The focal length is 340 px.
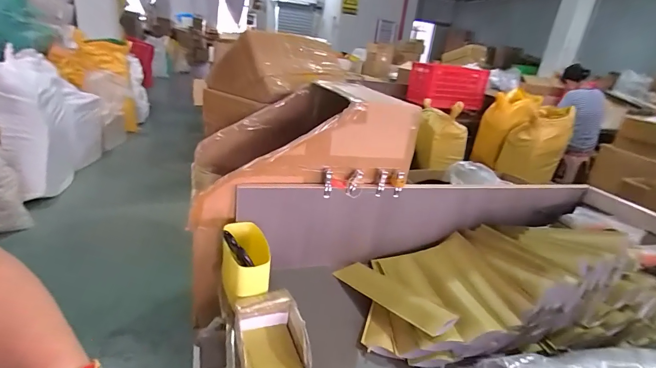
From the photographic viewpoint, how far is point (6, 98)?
2025 millimetres

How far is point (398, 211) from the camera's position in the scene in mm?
795

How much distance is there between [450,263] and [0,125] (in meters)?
2.599

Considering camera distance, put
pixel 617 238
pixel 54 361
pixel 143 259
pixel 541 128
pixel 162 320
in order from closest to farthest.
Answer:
pixel 54 361 → pixel 617 238 → pixel 162 320 → pixel 143 259 → pixel 541 128

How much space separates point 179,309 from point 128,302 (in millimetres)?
698

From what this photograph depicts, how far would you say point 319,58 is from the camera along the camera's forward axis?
1.243 meters

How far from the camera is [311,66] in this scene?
1.180 m

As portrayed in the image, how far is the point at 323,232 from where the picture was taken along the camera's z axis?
79.0 cm

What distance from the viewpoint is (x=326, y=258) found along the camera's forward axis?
2.667 feet

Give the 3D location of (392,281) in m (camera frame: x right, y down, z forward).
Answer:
(0.135, 0.204, 0.717)

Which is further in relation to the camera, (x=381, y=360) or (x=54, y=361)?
(x=381, y=360)

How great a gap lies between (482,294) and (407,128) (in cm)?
36.8

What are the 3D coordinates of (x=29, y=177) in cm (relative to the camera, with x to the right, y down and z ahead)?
(-181.7, -4.3, 208.2)

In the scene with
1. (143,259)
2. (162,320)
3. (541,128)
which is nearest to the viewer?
(162,320)

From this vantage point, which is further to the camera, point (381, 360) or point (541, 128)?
point (541, 128)

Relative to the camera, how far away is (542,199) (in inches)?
35.40

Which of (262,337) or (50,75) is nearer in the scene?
(262,337)

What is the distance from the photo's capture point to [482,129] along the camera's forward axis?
8.707 ft

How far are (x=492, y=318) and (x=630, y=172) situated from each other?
2265mm

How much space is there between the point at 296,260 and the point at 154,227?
166.9 centimetres

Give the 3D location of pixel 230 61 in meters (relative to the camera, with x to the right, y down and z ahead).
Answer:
(-0.333, -0.419, 1.174)

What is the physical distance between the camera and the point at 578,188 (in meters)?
0.932

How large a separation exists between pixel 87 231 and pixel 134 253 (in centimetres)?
32.3
